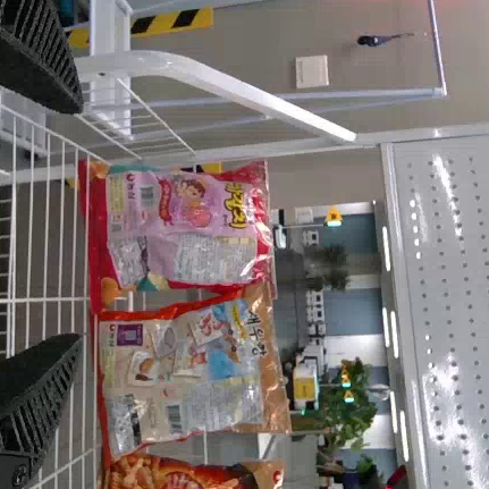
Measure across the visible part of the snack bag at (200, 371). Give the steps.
True size ~ 20.0 cm
Edge pixels: (99, 389), (278, 358)
Apparent size = sqrt((278 - 99)**2 + (389 - 358)**2) = 182 px
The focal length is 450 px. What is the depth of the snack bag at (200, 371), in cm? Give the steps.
Distance = focal length * true size / apparent size = 450 * 20.0 / 182 = 49.5 cm
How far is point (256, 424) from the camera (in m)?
0.503
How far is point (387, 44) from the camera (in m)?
1.613
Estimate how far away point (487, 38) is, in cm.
156.0
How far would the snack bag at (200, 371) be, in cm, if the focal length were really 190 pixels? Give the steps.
Distance = focal length * true size / apparent size = 190 * 20.0 / 182 = 20.9 cm
